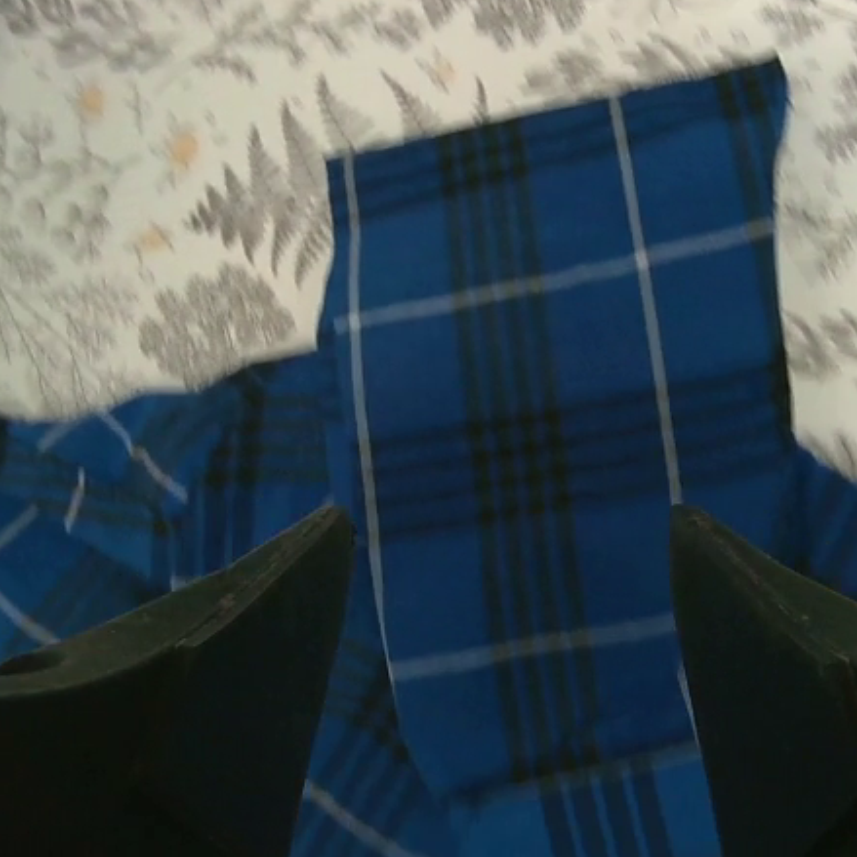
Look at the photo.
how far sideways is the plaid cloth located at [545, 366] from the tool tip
Something like 0.012 m to the right.
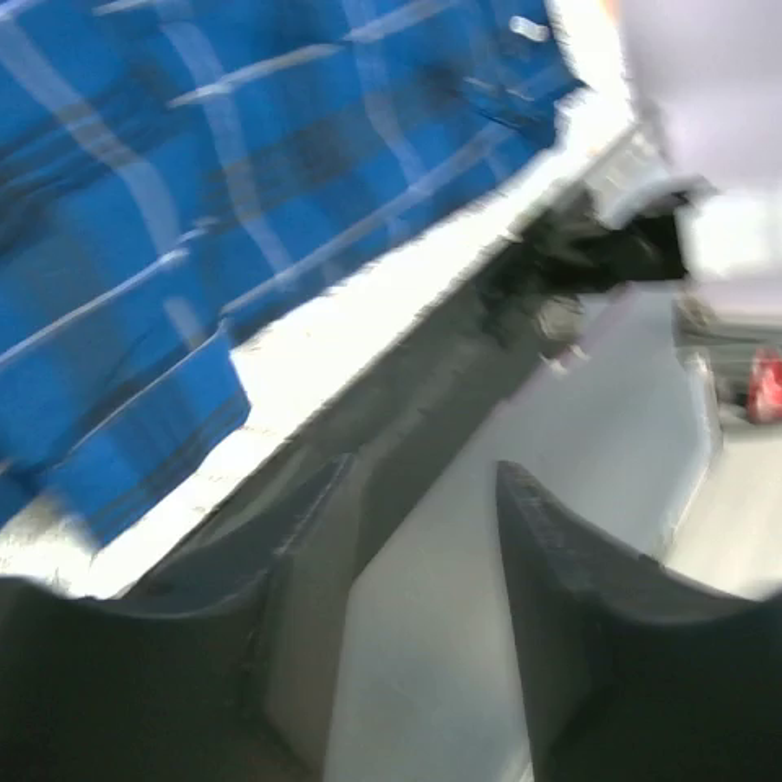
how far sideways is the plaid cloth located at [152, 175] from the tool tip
Something like 0.127 m to the left.
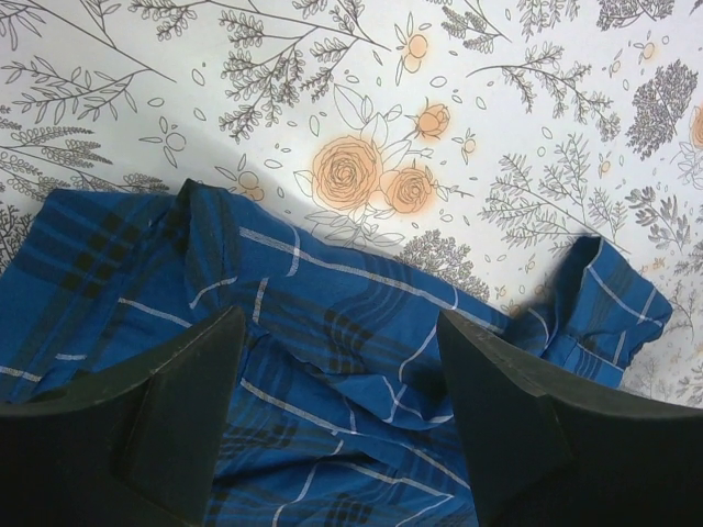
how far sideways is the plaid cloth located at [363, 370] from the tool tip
Something like 0.013 m to the right.
